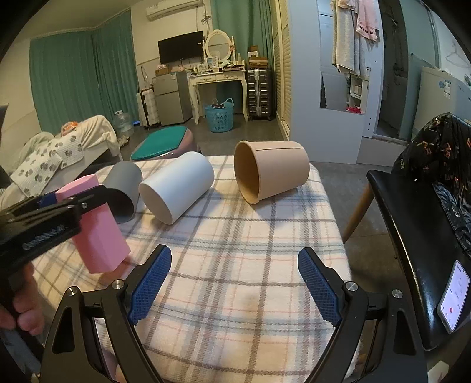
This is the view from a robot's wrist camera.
With the plain white cup at pixel (174, 188) as the reference, is the tan cup at pixel (267, 168) to its left or right in the image?
Answer: right
Check this for me: is the tan cup at pixel (267, 168) wider than 4 centimetres?
Answer: yes
